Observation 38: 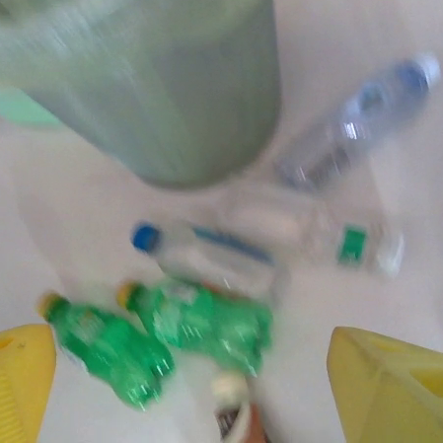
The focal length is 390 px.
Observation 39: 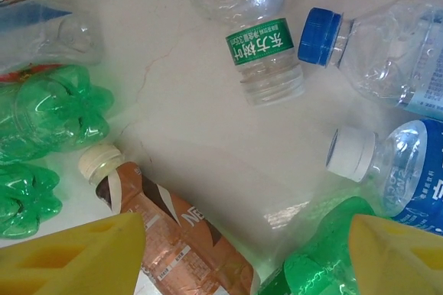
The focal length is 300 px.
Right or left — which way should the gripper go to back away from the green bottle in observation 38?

right

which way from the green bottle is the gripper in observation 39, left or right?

right

